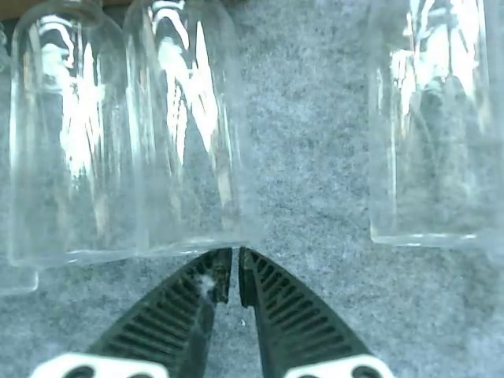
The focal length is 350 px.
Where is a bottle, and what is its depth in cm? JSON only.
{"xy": [197, 202], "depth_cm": 14.3}
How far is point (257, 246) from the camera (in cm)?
13.8
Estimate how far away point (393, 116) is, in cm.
14.2
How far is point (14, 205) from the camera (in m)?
0.147
